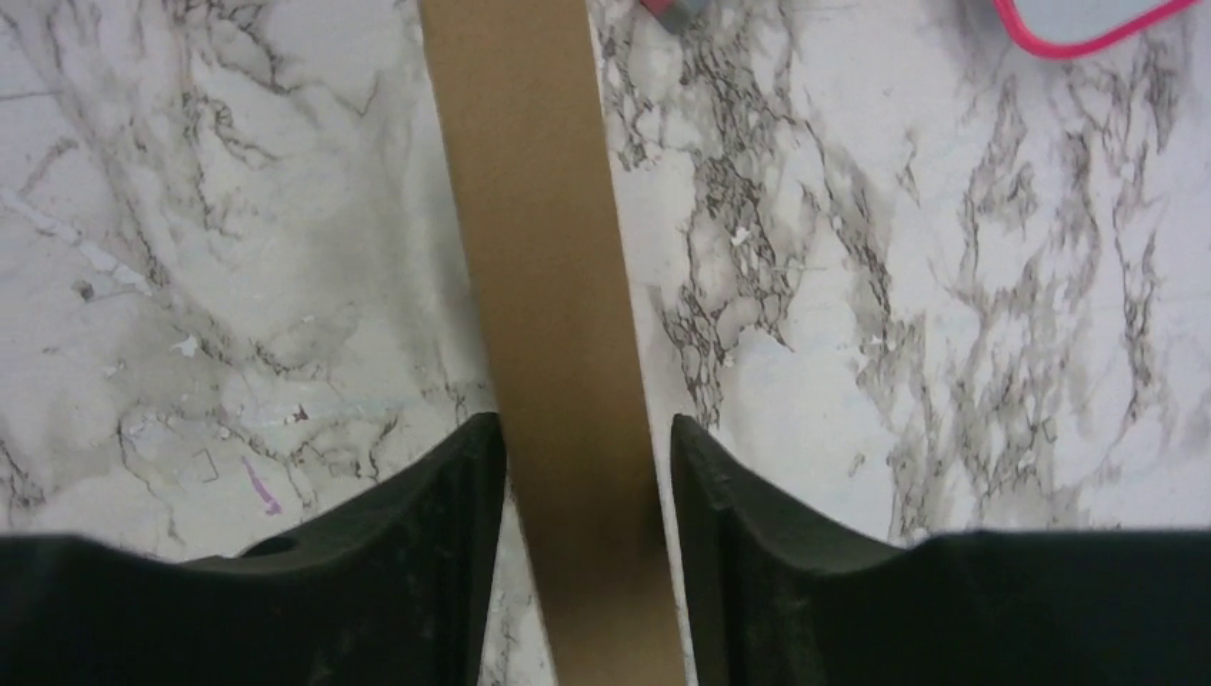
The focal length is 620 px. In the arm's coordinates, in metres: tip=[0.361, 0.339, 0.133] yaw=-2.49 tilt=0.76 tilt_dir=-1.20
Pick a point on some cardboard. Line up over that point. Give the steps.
Cardboard: at (506, 49)
Where the gripper would land: (587, 425)
Error right in the picture ≈ -0.018 m
Error up in the picture ≈ 0.077 m
Picture right, in the arm's axes = (cos(yaw), sin(yaw)) = (cos(-2.49), sin(-2.49)) = (-0.795, -0.606)
Picture up, in the arm's axes = (-sin(yaw), cos(yaw)) = (0.606, -0.795)
Move = error right × picture right + error up × picture up = -0.018 × (-0.795, -0.606) + 0.077 × (0.606, -0.795) = (0.061, -0.050) m
Target = tip + move = (0.361, 0.339) + (0.061, -0.050) = (0.422, 0.289) m
Length of the move = √(0.061² + (-0.050)²) = 0.079 m
Lined up already (within 0.02 m)? 0.079 ≥ 0.02, so no
